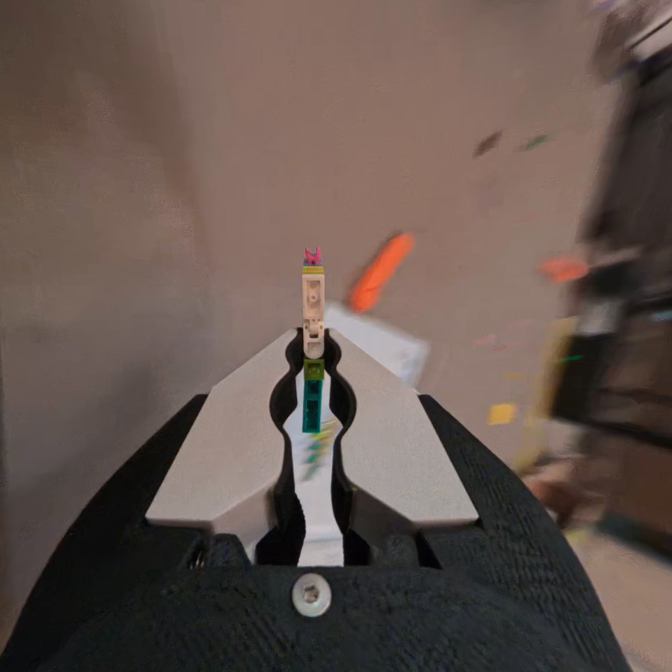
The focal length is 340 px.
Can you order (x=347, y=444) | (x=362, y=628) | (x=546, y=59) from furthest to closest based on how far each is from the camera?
(x=546, y=59)
(x=347, y=444)
(x=362, y=628)

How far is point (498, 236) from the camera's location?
367 millimetres

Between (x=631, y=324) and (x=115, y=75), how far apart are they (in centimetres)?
365.1

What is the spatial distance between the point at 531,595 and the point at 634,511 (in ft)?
14.370

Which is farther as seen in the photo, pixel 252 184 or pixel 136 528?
pixel 252 184

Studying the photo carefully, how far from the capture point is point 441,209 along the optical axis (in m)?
0.311

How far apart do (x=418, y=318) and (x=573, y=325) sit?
1.115ft

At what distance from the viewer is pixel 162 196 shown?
0.600 ft

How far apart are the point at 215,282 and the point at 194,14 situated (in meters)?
0.132

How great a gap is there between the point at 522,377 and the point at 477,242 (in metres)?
0.216

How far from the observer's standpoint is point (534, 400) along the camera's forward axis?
1.635ft

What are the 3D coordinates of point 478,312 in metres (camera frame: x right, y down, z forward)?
(0.151, -0.023, 0.374)

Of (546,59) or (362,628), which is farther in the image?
(546,59)

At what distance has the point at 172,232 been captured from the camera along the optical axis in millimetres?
188

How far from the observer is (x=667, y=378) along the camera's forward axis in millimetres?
3115

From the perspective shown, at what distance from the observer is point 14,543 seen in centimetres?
16.0

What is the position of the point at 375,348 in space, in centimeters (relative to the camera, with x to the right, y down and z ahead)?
(3.4, 1.3, 29.3)

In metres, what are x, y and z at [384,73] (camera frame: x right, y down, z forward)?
(0.033, -0.181, 0.252)

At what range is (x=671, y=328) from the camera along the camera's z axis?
10.096 ft

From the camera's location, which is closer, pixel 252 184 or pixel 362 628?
pixel 362 628

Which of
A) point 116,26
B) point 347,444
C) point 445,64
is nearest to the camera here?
point 347,444

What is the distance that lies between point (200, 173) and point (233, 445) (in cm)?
17.2

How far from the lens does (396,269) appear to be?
0.294m
